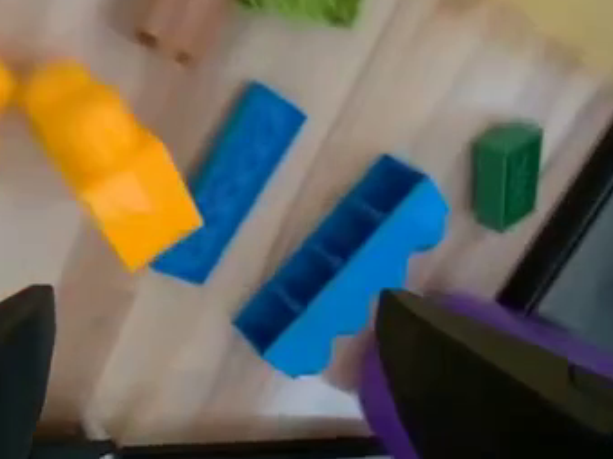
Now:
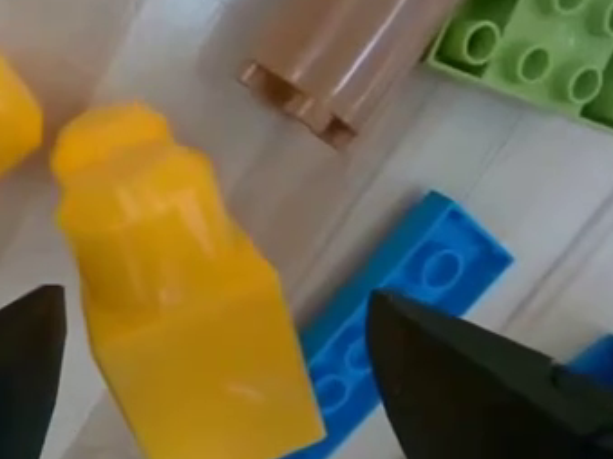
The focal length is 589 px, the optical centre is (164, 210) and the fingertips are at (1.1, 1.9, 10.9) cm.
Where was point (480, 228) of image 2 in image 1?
[285, 100]
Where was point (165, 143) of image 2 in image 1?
[90, 88]
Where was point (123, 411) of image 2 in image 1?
[95, 227]
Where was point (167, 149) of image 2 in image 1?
[92, 91]
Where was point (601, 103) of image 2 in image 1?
[336, 13]
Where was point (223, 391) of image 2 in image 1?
[146, 212]
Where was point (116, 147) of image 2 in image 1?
[64, 94]
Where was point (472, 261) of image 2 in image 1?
[283, 121]
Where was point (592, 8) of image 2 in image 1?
out of view
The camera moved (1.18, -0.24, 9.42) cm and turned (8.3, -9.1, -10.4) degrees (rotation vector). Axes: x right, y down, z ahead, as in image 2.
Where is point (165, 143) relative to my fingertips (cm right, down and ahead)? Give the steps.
Match in image 1: (90, 88)
Lens distortion: small
Corrected for the turn = (90, 88) rotated by (-8.3, 9.1, 10.4) degrees = (199, 172)
Parallax in x = 199 - 165 = 34 px
Pixels from centre = 199 - 164 = 35 px
Depth = (focal length · move right - pixels from centre · move ahead) / parallax = (589 · 1.18 - 35 · 9.42) / 34 = (695.02 - 329.7) / 34 = 365.32 / 34 = 10.7 cm
Right of the camera = (x - centre x) · depth / focal length = (165 - 164) · 10.7 / 589 = 0.0 cm
Down from the camera = (y - centre y) · depth / focal length = (143 - 210) · 10.7 / 589 = -1.2 cm
Offset = (right, down, depth) - fingertips = (0.0, -1.2, 10.7) - (1.1, 1.9, 10.9) = (-1.1, -3.1, -0.2) cm
If I closed now, would that point be between the fingertips? no
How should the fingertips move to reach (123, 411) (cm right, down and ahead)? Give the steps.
Match in image 1: (95, 227)
Lens distortion: small
Corrected for the turn = (95, 227) rotated by (-8.3, 9.1, 10.4) degrees = (178, 308)
Parallax in y = 308 - 411 = -103 px
Pixels from centre = 308 - 210 = 98 px
Depth = (focal length · move down - pixels from centre · move ahead) / parallax = (589 · (-0.24) - 98 · 9.42) / (-103) = (-141.36 - 923.16) / (-103) = -1064.52 / (-103) = 10.3 cm
Right of the camera = (x - centre x) · depth / focal length = (123 - 164) · 10.3 / 589 = -0.7 cm
Down from the camera = (y - centre y) · depth / focal length = (411 - 210) · 10.3 / 589 = 3.5 cm
Offset = (right, down, depth) - fingertips = (-0.7, 3.5, 10.3) - (1.1, 1.9, 10.9) = (-1.8, 1.6, -0.6) cm
If I closed now, would that point be between the fingertips? maybe
